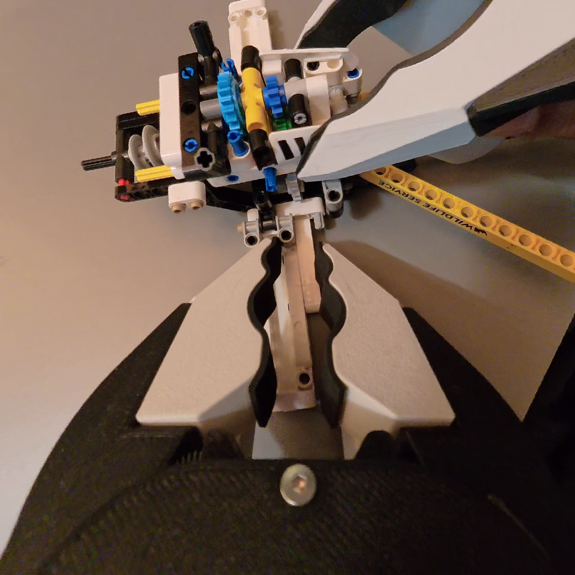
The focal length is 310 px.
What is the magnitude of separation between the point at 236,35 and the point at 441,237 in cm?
16.9

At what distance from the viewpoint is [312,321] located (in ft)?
0.50

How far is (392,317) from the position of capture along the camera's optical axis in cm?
8.9

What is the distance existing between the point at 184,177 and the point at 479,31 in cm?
10.3

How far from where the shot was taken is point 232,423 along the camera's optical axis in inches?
2.71

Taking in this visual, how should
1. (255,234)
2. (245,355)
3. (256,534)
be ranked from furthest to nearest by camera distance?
(255,234)
(245,355)
(256,534)

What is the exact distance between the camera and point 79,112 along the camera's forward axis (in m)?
0.18

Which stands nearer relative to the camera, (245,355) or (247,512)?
(247,512)

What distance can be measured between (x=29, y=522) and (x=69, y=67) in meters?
0.23

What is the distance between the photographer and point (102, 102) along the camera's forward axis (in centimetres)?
18.0

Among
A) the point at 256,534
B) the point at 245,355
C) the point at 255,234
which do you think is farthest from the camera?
the point at 255,234

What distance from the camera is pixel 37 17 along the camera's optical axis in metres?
0.19

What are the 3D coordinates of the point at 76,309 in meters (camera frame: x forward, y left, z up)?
(0.156, 0.101, -0.010)

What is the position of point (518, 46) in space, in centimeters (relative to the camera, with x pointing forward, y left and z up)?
(6.6, -5.4, 5.6)

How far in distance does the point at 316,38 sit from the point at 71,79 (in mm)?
158

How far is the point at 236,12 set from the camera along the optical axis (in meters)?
0.18

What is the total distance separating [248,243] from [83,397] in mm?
102

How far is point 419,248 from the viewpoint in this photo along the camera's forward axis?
157 mm

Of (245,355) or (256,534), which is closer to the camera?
(256,534)

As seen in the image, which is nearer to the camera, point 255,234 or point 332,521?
point 332,521

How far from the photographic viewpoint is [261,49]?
177 mm

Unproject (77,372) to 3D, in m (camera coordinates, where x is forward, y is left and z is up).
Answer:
(0.149, 0.096, -0.039)

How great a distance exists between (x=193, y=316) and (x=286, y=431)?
7.9 centimetres
